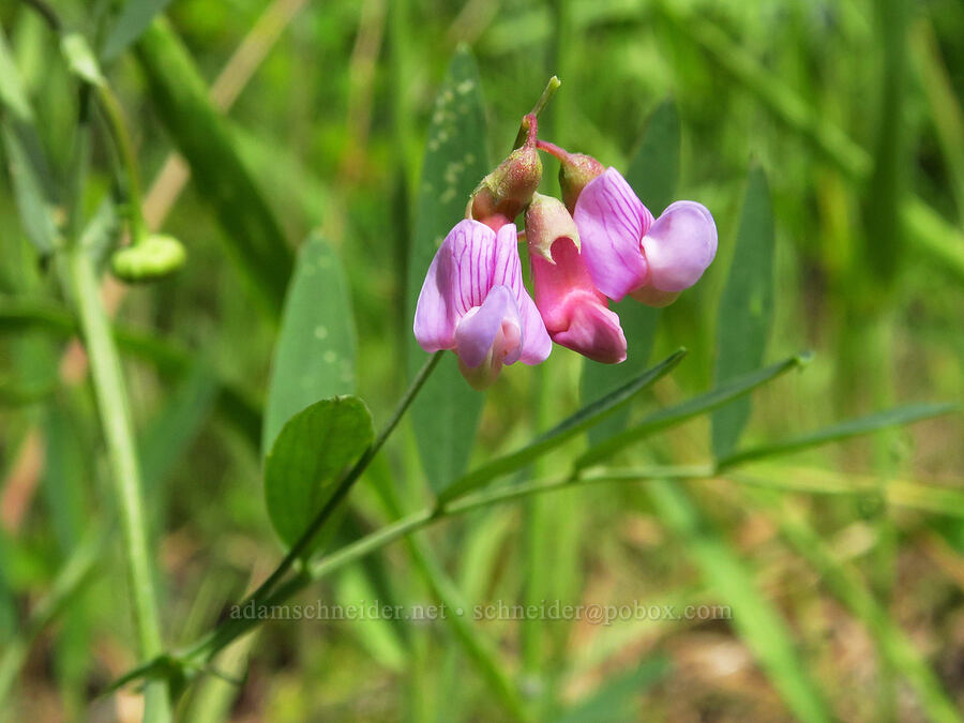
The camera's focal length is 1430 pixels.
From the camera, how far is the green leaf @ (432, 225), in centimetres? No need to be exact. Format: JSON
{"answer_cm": 16}
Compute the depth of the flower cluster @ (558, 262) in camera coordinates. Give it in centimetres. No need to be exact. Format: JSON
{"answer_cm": 13}
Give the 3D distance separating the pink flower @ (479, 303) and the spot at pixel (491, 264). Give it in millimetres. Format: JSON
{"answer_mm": 4}
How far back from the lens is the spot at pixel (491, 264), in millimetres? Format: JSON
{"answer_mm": 125}
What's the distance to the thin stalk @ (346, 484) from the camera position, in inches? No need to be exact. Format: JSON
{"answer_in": 5}
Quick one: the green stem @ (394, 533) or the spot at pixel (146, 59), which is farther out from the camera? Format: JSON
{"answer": "spot at pixel (146, 59)"}
